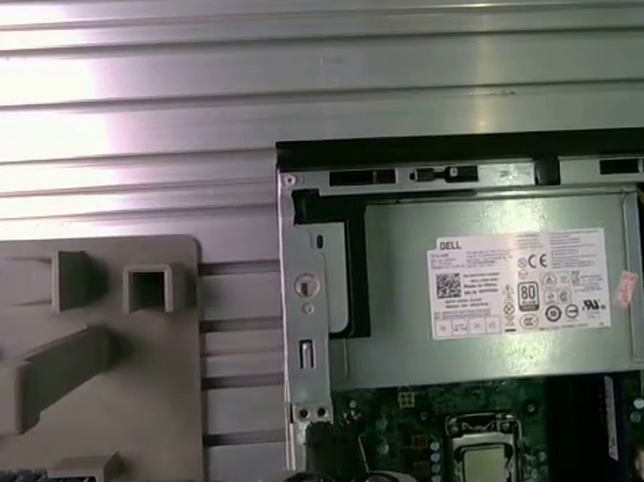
<question>Give me the depth of the grey fixture at pixel column 37, row 297.</question>
<answer>The estimated depth of the grey fixture at pixel column 37, row 297 from the camera is 35.4 centimeters.</answer>
<question>Looking at this photo, what's the depth of pixel column 450, row 279?</question>
<answer>Pixel column 450, row 279 lies at roughly 22.7 centimeters from the camera.</answer>
<question>Give an estimate of the distance between pixel column 198, row 203 and the grey fixture at pixel column 37, row 297.</question>
<answer>The Euclidean distance from pixel column 198, row 203 to the grey fixture at pixel column 37, row 297 measures 12.6 centimeters.</answer>
<question>Is pixel column 320, row 337 or pixel column 256, row 282 the nearer one?</question>
<answer>In the comparison between pixel column 320, row 337 and pixel column 256, row 282, the closer to the camera is pixel column 320, row 337.</answer>
<question>Would you say pixel column 198, row 203 is behind pixel column 580, row 293, depth-wise, from the camera's view?</question>
<answer>yes</answer>
